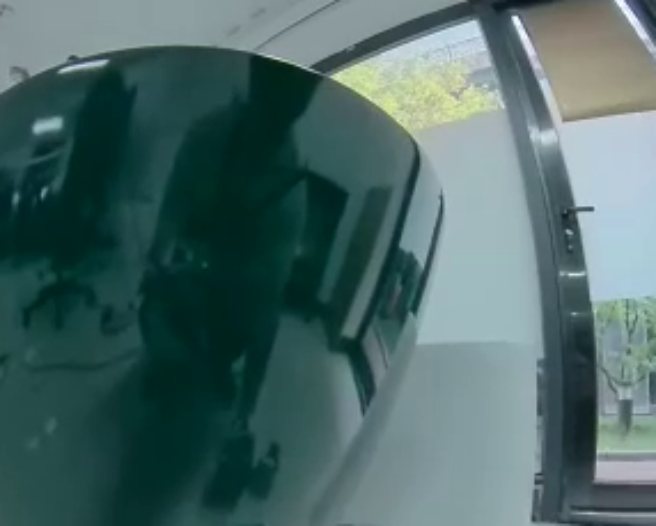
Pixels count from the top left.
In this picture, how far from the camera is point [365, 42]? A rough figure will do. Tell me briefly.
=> Somewhere near 2.7 meters.
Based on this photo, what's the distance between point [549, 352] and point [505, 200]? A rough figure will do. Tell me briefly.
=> approx 0.8 meters
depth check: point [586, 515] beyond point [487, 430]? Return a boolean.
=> true
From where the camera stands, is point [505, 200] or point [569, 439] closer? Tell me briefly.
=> Point [569, 439] is closest.
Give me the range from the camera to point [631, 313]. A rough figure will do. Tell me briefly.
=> Approximately 1.2 meters.
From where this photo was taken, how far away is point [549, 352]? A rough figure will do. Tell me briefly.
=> 1.3 meters or so.
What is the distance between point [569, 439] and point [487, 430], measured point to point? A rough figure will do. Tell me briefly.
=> The distance is about 0.9 meters.
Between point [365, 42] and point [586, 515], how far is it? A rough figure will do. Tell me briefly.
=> 3.3 meters or so.
